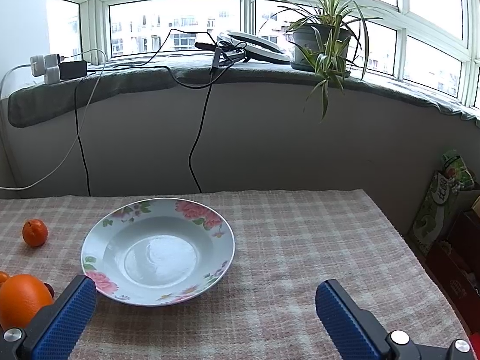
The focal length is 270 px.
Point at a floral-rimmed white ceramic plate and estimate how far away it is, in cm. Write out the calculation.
Location: (155, 252)
Opposite edges: (80, 263), (234, 240)
Size in the image = sqrt((234 - 80)**2 + (263 - 240)**2) = 156 px
Actual size ~ 17.7 cm
Depth = focal length * actual size / size in the image = 270 * 17.7 / 156 = 30.6 cm
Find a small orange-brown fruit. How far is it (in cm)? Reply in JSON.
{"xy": [35, 232], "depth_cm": 32.5}
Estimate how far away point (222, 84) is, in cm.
46.7
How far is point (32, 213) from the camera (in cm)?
40.1
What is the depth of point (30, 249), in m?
0.330
